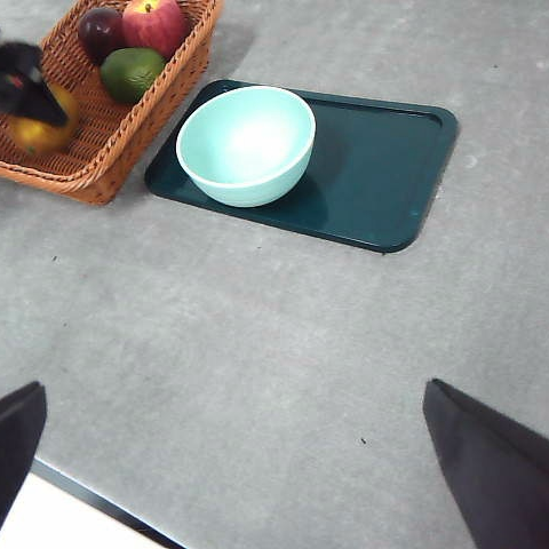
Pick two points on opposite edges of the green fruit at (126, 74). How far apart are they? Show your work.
Physical size ≈ 6.1 cm
Edges: (110, 94), (147, 48)
Apparent size = √((147 − 110)² + (94 − 48)²) = 59 px
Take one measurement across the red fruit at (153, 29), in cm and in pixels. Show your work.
Physical size ≈ 6.6 cm
Edges: (124, 29), (187, 29)
Apparent size = 187 − 124 = 63 px
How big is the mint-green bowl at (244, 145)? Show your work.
Physical size ≈ 12.0 cm
Edges: (202, 190), (296, 96)
Apparent size = √((296 − 202)² + (190 − 96)²) = 133 px
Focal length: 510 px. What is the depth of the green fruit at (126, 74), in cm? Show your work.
Depth = focal length × physical size / apparent size = 510 × 6.1 / 59 = 52.7 cm
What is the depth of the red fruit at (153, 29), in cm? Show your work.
Depth = focal length × physical size / apparent size = 510 × 6.6 / 63 = 53.4 cm
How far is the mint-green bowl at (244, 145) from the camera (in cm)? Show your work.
Depth = focal length × physical size / apparent size = 510 × 12.0 / 133 = 46.0 cm
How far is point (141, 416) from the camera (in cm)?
38.5
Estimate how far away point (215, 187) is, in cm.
41.9
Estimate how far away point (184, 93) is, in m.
0.565
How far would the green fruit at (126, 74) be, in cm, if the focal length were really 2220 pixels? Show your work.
Depth = focal length × physical size / apparent size = 2220 × 6.1 / 59 = 229.5 cm
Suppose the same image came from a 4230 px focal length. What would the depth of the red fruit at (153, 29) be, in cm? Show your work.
Depth = focal length × physical size / apparent size = 4230 × 6.6 / 63 = 443.1 cm
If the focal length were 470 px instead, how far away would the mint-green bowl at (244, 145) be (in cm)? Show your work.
Depth = focal length × physical size / apparent size = 470 × 12.0 / 133 = 42.4 cm
